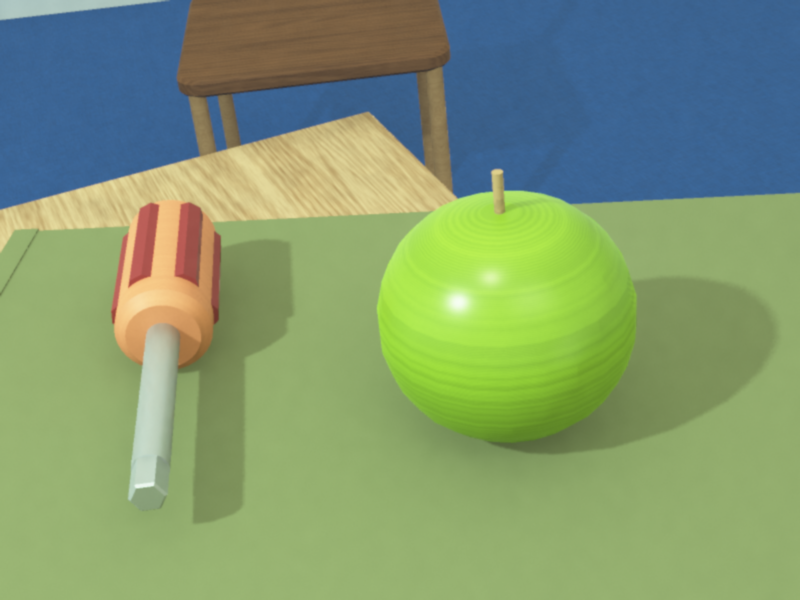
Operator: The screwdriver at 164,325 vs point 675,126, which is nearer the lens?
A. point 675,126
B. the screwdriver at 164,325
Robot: B.
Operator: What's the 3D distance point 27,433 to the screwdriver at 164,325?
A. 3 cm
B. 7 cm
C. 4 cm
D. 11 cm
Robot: C.
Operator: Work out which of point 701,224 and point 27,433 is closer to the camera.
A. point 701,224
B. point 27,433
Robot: B.
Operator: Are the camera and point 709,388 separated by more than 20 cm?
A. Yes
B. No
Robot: A.
